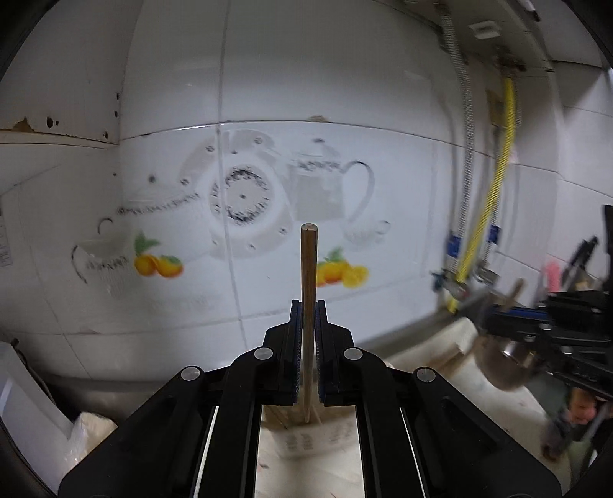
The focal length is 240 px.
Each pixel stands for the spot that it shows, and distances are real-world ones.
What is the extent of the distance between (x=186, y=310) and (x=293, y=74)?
0.33 meters

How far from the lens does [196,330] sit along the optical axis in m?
0.29

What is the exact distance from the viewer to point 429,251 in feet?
1.29

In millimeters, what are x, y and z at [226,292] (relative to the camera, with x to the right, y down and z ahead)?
(-105, 58, 286)

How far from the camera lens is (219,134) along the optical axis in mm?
224

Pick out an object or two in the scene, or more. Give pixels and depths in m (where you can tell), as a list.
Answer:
- white utensil basket [306, 440]: 0.238 m
- brown wooden chopstick [308, 276]

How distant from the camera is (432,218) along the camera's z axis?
14.61 inches

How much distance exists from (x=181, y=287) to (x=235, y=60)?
0.928ft

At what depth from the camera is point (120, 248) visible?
8.57 inches

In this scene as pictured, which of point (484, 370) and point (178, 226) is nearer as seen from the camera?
point (178, 226)

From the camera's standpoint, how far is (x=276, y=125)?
0.24 m

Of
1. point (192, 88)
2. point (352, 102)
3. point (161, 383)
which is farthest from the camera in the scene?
point (161, 383)

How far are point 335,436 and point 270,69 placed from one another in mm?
480

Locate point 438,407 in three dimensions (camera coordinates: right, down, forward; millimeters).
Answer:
(38, 47, 49)

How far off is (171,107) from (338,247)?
0.913 ft

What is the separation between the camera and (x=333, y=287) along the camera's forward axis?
1.118ft

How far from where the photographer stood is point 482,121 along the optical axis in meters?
0.36

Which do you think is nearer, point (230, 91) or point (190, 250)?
point (230, 91)
